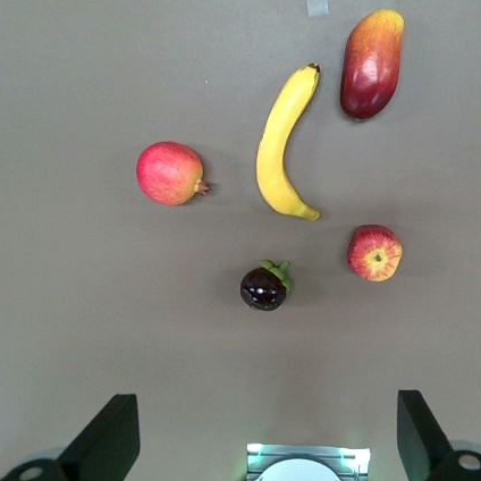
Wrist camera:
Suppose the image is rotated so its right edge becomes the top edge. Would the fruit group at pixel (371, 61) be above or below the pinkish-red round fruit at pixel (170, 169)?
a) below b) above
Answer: b
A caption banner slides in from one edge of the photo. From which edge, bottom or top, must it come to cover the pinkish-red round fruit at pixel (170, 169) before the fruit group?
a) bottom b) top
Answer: a
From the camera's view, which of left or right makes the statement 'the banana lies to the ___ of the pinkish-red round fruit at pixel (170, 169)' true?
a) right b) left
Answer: a
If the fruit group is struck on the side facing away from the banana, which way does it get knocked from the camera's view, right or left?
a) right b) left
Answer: b
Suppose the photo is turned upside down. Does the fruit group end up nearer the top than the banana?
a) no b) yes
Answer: a
